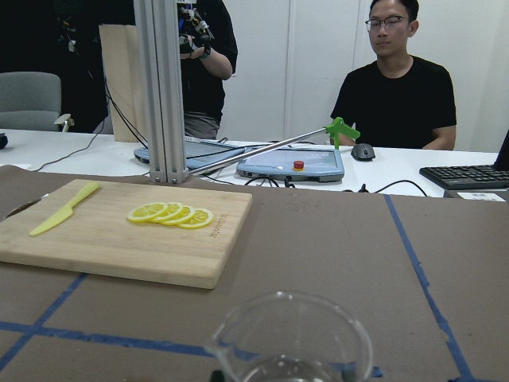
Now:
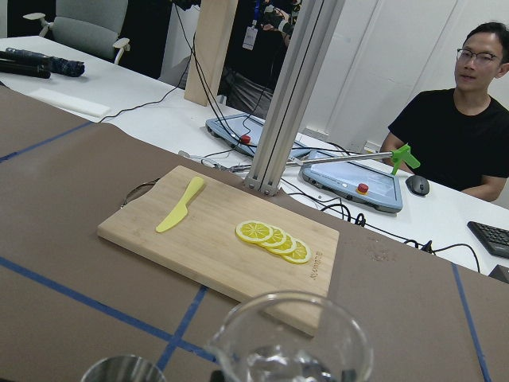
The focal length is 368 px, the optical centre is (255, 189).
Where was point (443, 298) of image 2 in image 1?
[373, 225]
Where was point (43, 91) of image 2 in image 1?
out of view
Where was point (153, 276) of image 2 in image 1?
[22, 278]
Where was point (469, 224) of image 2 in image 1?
[420, 170]
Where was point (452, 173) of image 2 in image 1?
[402, 137]
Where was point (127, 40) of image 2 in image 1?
[68, 115]
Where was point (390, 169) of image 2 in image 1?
[332, 146]
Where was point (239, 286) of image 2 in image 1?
[120, 260]
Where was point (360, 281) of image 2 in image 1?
[276, 230]
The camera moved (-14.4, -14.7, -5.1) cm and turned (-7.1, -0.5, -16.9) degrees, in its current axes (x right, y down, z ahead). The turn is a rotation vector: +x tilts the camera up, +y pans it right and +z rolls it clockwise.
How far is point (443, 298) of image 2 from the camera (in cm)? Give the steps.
Match in image 1: (373, 225)
Lens distortion: small
Corrected for the turn = (373, 225) rotated by (7.1, 0.5, 16.9) degrees = (366, 213)
Parallax in y = 213 - 298 = -85 px
Pixels from centre = 213 - 189 = 24 px
Depth = (focal length * move down - pixels from centre * move ahead) / parallax = (368 * (-14.7) - 24 * (-5.1)) / (-85) = (-5409.6 - (-122.4)) / (-85) = -5287.2 / (-85) = 62.2 cm
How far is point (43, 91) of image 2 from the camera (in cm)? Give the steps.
Match in image 1: out of view, so can't triangulate
Depth: about 108.9 cm
